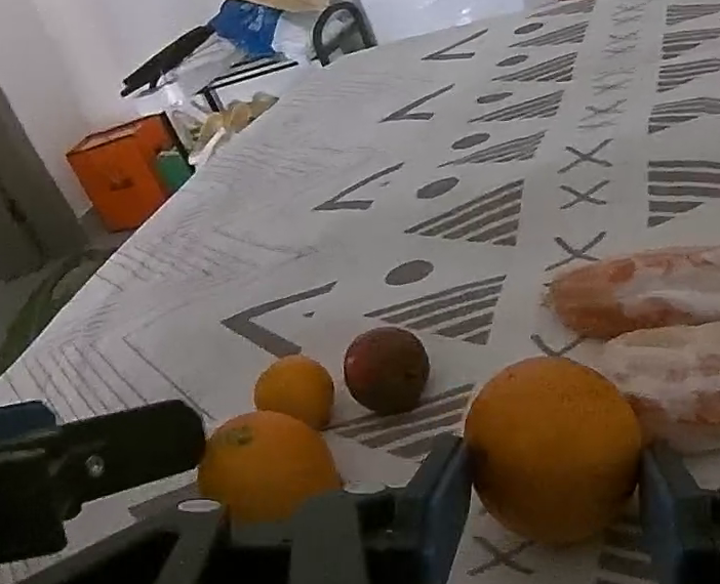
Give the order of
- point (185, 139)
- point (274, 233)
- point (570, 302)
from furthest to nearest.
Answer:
point (185, 139) → point (274, 233) → point (570, 302)

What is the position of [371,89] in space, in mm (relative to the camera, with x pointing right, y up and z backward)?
(5, 128, -480)

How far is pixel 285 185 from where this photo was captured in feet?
1.345

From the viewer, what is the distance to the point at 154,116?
2.302 metres

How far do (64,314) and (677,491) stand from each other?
377mm

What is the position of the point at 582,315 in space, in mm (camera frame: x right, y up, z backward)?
(64, -7, -215)

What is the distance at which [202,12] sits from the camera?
2.142 m

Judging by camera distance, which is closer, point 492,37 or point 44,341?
point 44,341

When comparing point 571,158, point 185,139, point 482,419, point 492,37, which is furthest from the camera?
point 185,139

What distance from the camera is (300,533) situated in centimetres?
8.9

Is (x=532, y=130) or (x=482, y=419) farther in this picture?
(x=532, y=130)

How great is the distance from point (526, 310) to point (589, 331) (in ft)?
0.095

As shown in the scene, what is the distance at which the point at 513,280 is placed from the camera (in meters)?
0.255

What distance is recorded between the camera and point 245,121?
6.438 ft

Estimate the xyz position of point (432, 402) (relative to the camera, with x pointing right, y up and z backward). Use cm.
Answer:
(2.1, -3.3, -22.8)

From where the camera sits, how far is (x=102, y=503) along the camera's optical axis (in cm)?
25.8

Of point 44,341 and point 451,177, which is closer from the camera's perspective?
point 451,177

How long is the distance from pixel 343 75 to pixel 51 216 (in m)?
2.534

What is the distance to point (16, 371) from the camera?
0.377 metres

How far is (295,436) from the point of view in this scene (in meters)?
0.207

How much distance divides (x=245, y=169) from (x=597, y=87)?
0.706 ft

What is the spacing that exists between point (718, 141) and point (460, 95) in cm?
17.2

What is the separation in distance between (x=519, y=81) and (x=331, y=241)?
144 millimetres
